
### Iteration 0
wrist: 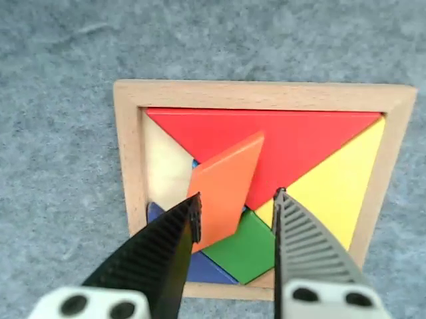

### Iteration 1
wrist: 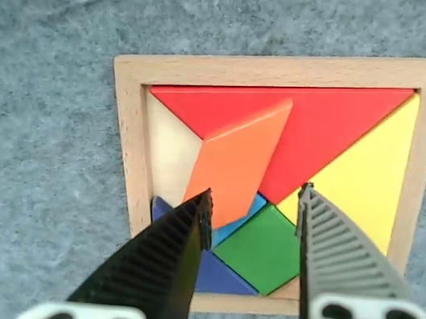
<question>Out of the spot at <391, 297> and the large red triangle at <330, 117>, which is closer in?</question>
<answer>spot at <391, 297></answer>
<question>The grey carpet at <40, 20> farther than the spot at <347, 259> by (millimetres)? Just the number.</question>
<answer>47</answer>
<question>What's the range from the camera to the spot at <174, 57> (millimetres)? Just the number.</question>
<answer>129</answer>
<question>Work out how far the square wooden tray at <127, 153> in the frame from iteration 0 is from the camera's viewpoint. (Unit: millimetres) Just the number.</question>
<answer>133</answer>
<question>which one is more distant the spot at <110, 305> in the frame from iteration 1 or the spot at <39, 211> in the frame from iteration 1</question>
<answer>spot at <39, 211> in the frame from iteration 1</answer>
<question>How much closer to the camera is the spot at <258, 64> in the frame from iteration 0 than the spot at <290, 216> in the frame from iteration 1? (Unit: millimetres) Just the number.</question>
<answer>27</answer>
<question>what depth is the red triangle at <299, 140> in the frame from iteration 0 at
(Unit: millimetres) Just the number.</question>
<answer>127</answer>
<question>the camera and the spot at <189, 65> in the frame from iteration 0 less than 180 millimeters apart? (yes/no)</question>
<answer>yes</answer>
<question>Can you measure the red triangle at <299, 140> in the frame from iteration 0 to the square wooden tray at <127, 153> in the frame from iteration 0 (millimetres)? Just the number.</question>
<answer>75</answer>
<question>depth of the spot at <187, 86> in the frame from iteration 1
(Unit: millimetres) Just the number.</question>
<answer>134</answer>
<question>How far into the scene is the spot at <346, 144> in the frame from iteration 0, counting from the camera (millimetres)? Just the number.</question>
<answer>127</answer>
